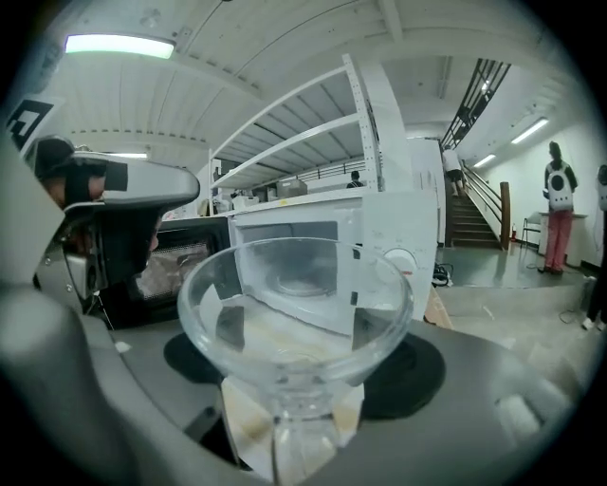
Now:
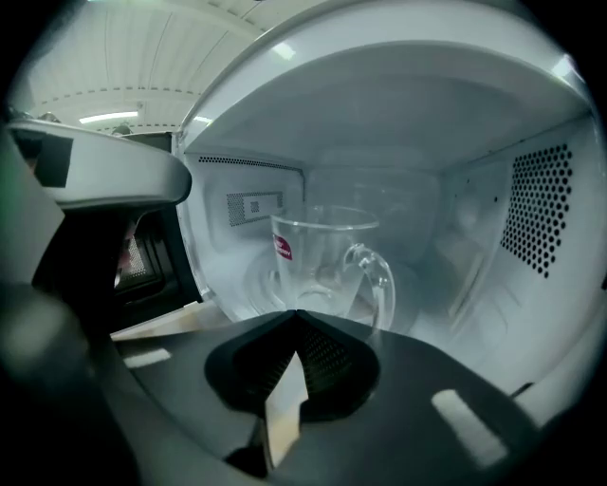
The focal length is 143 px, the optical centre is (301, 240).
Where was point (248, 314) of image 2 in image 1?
[268, 294]
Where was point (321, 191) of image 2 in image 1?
[302, 234]
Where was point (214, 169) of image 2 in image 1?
[248, 231]
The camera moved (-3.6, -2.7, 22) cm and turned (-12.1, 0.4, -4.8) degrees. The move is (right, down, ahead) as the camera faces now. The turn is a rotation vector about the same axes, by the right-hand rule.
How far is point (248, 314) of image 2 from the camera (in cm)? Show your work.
Match in image 1: (268, 294)
Lens distortion: too large to triangulate
Depth by eye ≈ 14.3 cm
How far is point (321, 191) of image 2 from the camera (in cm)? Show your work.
Match in image 1: (302, 234)
Lens distortion: small
With the camera's turn undone = (302, 234) rotated by (12.1, -0.4, 4.8) degrees = (303, 203)
Shift in x = 303 − 321 = -18 px
Pixels from centre = 303 − 301 = 2 px
Depth = (focal length × move right − pixels from centre × move ahead) / shift = (143 × (-3.6) − 2 × 22) / (-18) = (-514.8 − 44) / (-18) = -558.8 / (-18) = 31.0 cm
